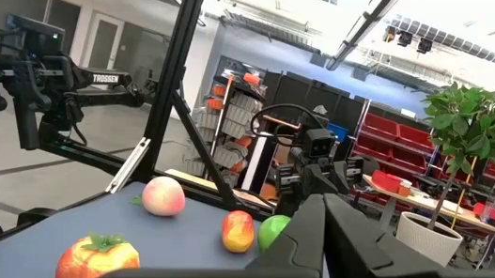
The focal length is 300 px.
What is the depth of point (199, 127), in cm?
261.3
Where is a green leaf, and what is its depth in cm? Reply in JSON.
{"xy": [441, 122], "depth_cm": 60.2}
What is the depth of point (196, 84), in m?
5.04
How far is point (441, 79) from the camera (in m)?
4.40
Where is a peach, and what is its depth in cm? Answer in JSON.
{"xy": [163, 198], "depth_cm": 55.2}
